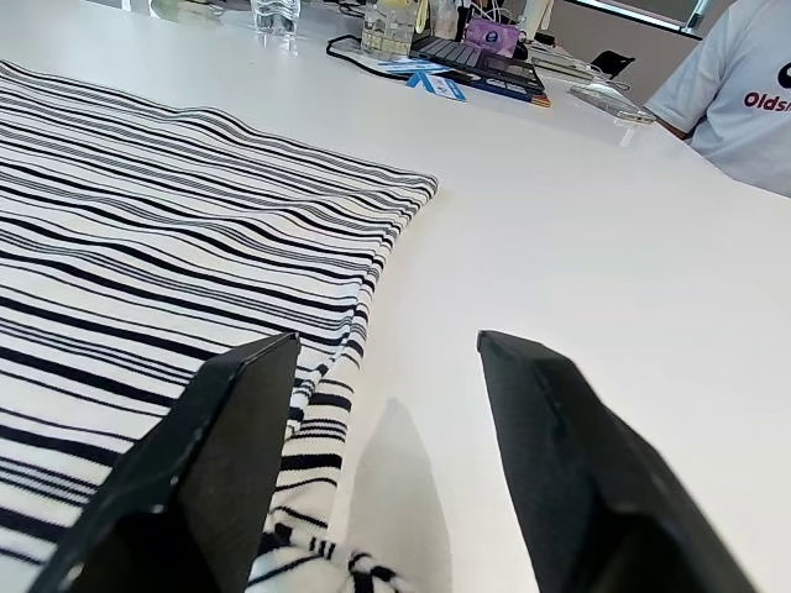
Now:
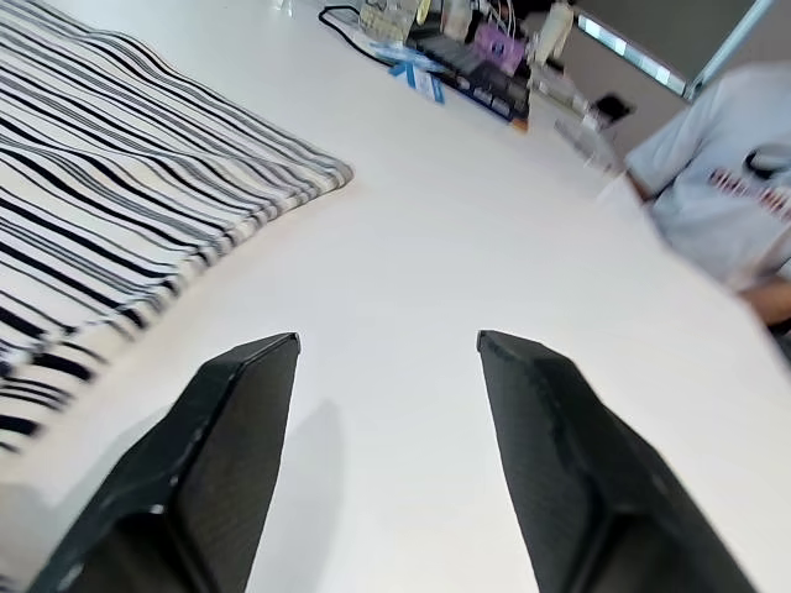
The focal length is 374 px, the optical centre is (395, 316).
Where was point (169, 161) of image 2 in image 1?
[298, 209]
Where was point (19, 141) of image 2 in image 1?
[178, 219]
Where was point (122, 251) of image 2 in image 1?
[306, 294]
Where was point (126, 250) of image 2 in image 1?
[308, 292]
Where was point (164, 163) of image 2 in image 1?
[296, 212]
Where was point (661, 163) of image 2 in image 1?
[686, 102]
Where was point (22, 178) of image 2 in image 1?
[198, 249]
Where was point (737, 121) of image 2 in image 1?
[755, 41]
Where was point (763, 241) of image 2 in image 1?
out of view
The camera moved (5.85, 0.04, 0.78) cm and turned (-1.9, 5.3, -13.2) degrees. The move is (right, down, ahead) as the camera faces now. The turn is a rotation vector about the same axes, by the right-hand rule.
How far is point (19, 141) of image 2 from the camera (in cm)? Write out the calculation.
Same point in image 1: (178, 219)
Lens distortion: too large to triangulate
Depth by eye ≈ 16.2 cm
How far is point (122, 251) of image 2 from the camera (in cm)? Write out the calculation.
Same point in image 1: (306, 294)
Lens distortion: small
With the camera's turn undone = (306, 294) rotated by (1.9, -5.3, 13.2) degrees = (278, 256)
Shift in x = 278 − 122 = 156 px
Pixels from centre = 278 − 395 = -117 px
Depth = (focal length × move right − pixels from centre × move ahead) / shift = (374 × 5.85 − (-117) × 0.78) / 156 = (2187.9 − (-91.26)) / 156 = 2279.16 / 156 = 14.6 cm
